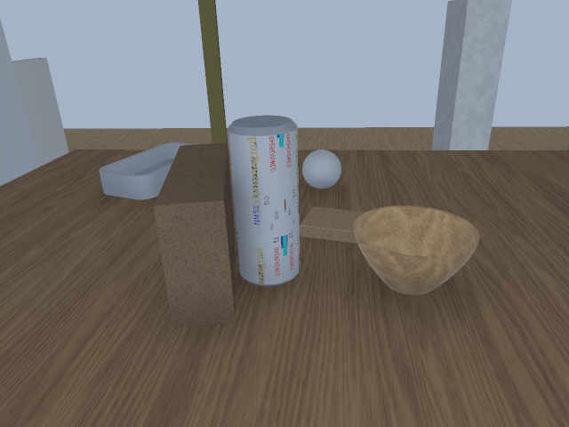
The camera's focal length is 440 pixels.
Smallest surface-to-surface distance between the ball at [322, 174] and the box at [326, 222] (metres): 0.071
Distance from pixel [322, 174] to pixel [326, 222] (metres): 0.114
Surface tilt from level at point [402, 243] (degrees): 57
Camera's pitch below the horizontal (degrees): 24
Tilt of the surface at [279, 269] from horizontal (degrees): 90
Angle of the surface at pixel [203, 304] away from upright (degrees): 0
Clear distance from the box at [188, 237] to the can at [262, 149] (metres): 0.004
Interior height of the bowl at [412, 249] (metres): 0.044
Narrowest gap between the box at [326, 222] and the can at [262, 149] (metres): 0.047
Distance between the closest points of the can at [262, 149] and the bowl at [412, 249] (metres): 0.045
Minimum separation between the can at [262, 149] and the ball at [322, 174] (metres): 0.168
